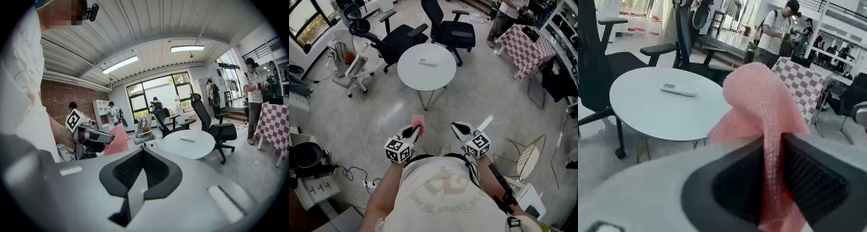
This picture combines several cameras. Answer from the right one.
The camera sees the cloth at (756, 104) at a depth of 11.4 cm.
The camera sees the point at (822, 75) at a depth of 142.7 cm.
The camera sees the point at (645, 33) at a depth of 297.9 cm.
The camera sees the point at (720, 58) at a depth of 326.9 cm.
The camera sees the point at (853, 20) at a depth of 181.4 cm.
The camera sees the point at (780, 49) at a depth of 177.6 cm.
